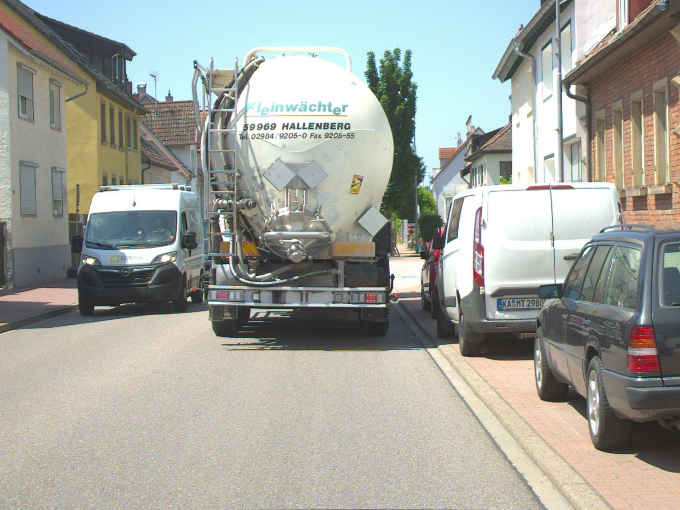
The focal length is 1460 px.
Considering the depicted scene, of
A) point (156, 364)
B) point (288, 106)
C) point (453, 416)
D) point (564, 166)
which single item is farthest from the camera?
point (564, 166)

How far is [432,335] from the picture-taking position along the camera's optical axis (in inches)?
820

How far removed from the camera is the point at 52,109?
43.7 meters

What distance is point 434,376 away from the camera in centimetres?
1520

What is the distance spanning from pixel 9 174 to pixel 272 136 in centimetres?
2329

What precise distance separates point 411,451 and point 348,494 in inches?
63.5

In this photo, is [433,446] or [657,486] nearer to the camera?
[657,486]

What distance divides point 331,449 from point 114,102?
150 feet

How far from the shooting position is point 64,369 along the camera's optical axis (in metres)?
16.3

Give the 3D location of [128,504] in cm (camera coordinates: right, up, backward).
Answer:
(-118, -138, -810)

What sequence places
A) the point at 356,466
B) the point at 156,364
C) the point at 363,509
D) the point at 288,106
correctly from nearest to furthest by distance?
the point at 363,509 < the point at 356,466 < the point at 156,364 < the point at 288,106

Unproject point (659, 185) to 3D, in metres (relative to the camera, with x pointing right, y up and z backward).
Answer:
(5.42, 1.18, -24.66)

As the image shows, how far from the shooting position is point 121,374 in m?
15.5

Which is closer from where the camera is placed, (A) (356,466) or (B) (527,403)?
(A) (356,466)

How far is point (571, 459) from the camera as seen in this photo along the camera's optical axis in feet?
31.1

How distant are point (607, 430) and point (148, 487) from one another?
3085 mm

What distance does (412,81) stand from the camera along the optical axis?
6468cm

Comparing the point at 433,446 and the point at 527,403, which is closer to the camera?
the point at 433,446

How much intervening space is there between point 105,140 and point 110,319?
93.4 feet

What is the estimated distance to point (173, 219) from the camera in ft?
97.5

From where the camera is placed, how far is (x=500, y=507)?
26.3 feet

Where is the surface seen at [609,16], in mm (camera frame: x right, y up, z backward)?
(5771, 5067, -31128)

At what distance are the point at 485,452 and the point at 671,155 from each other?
14514 millimetres
